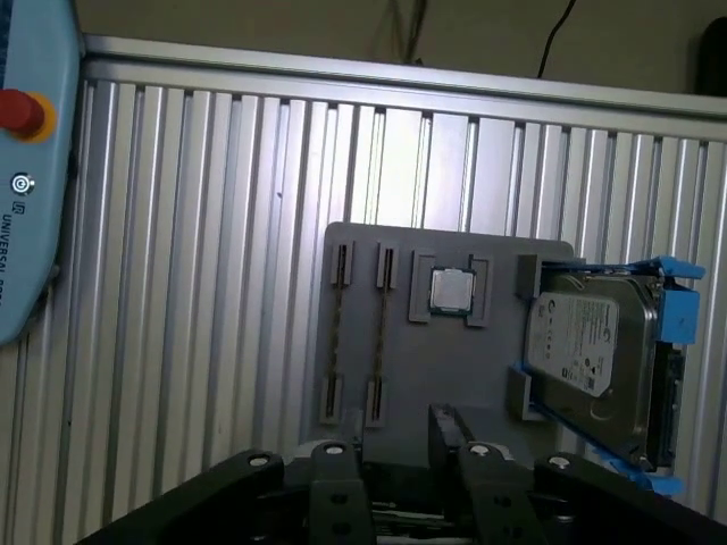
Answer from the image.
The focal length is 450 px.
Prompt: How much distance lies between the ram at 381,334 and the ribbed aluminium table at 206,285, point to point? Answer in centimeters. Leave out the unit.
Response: 15.0

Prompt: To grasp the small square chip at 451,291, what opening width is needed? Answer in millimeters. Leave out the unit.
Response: 34

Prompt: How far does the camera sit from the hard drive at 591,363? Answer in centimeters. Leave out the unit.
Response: 27.0

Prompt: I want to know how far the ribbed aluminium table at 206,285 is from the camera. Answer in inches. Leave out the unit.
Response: 14.6

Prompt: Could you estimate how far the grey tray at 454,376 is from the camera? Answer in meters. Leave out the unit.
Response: 0.368

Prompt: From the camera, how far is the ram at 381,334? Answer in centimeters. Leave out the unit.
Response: 36.4

